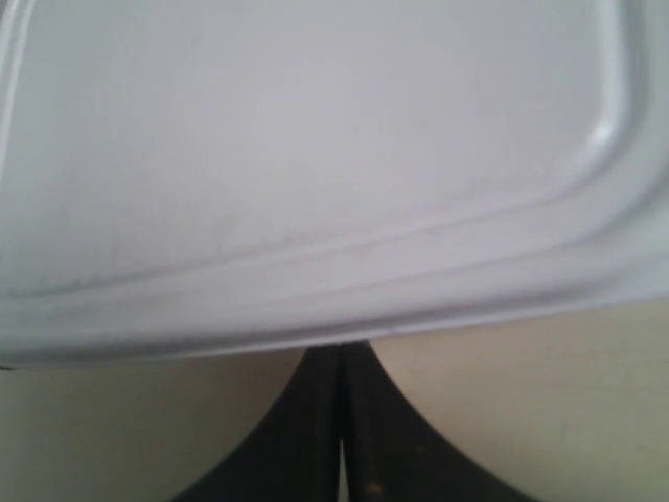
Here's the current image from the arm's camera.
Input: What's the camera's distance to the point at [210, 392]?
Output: 19.2 centimeters
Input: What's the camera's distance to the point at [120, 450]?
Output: 21.1 centimeters
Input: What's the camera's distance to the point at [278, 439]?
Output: 7.6 centimeters
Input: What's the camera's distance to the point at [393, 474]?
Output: 6.6 centimeters
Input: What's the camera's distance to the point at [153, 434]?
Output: 20.3 centimeters
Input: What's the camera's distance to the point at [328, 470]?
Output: 6.8 centimeters
